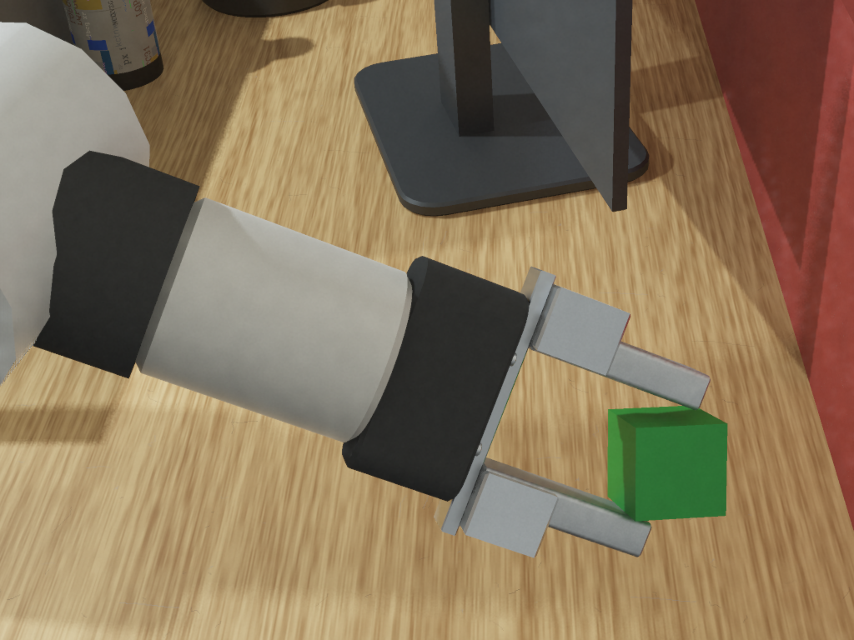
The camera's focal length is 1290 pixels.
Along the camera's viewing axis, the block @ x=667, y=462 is 46 cm out.
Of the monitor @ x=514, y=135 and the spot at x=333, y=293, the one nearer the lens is the spot at x=333, y=293.
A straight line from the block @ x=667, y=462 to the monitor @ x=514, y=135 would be 46 cm long.
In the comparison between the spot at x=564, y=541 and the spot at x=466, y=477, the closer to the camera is the spot at x=466, y=477.
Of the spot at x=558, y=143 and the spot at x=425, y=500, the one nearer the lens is the spot at x=425, y=500.
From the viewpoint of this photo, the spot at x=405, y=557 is 59 cm away.
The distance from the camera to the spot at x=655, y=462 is 46 cm.
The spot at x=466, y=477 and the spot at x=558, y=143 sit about 46 cm from each other.
